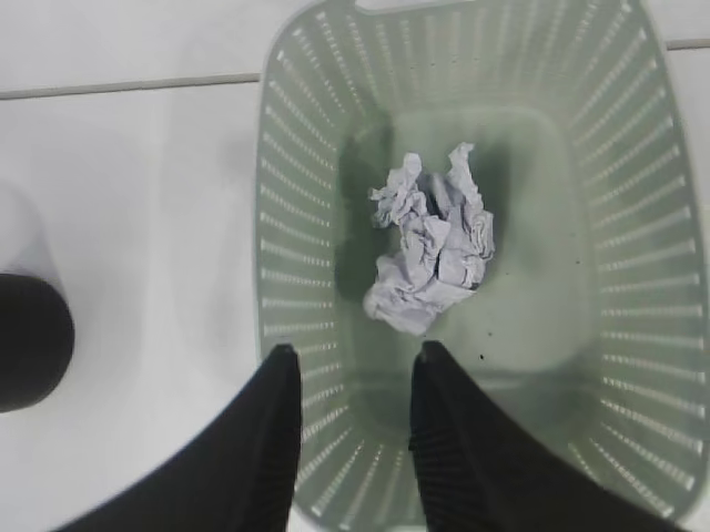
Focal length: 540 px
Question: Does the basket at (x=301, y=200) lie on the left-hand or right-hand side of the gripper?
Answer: Left

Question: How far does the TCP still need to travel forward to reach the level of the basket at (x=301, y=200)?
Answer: 5.6 in

